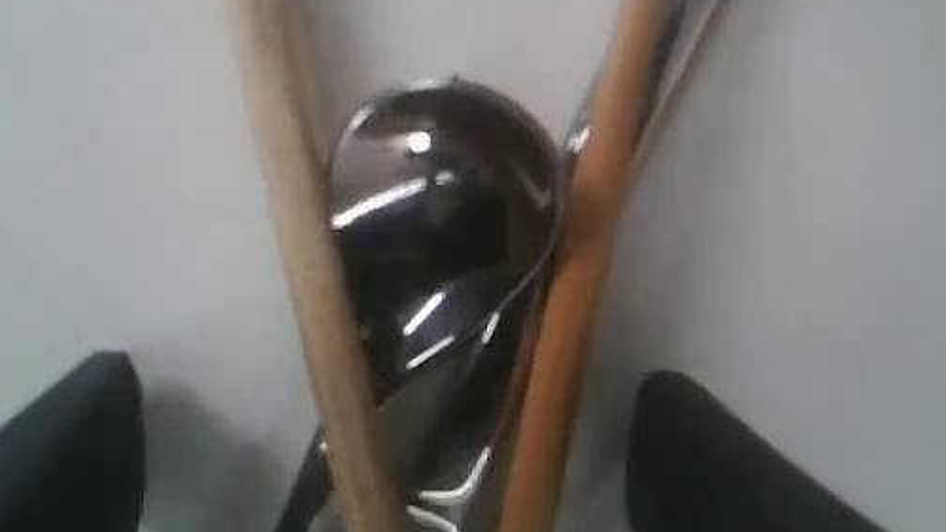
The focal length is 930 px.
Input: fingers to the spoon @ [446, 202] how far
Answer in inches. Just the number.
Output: 1.6
